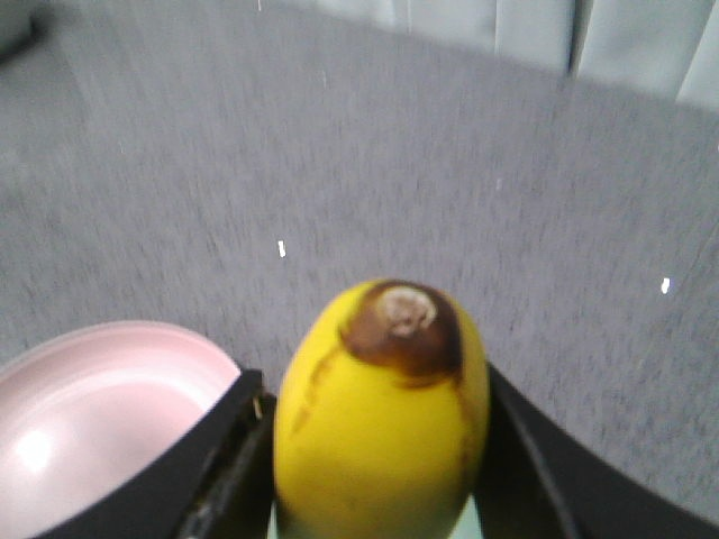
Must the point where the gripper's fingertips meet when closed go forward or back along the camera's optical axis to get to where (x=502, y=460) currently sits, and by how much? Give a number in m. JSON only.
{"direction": "back", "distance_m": 0.025}

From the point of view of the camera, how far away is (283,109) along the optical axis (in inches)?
21.64

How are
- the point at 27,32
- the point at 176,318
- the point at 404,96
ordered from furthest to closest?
the point at 27,32
the point at 404,96
the point at 176,318

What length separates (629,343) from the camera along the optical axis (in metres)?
0.35

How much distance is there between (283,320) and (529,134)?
0.920 ft

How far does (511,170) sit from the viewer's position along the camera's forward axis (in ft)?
1.53

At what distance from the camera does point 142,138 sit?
0.53m

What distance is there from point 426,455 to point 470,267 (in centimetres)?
32.5

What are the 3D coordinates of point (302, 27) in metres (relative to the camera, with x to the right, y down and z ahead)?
(-0.063, -0.273, 0.663)

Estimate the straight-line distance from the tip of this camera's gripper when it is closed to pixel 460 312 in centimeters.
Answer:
3.4

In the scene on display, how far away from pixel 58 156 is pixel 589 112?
493 mm

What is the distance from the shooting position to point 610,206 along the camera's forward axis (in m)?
0.43

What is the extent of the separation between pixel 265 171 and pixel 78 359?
0.22 metres

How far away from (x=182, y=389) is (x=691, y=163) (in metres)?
0.43

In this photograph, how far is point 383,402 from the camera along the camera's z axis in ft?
0.27

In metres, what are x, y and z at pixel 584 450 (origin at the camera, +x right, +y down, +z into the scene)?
(0.033, 0.028, 0.080)

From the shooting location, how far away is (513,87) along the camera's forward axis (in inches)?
21.55

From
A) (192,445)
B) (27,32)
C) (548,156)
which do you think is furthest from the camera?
(27,32)

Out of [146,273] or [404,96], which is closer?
[146,273]

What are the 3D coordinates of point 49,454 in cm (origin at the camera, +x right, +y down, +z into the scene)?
(-17.9, 11.6, 32.6)

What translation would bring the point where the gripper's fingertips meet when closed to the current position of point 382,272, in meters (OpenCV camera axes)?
(0.016, -0.020, 0.285)

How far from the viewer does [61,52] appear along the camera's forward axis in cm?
66.2

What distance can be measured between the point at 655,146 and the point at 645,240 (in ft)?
0.37

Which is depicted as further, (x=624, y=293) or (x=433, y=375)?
(x=624, y=293)

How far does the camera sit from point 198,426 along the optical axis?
0.09 metres

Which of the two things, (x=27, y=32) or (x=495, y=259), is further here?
(x=27, y=32)

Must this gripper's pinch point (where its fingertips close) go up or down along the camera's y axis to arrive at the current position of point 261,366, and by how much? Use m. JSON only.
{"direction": "down", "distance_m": 0.039}
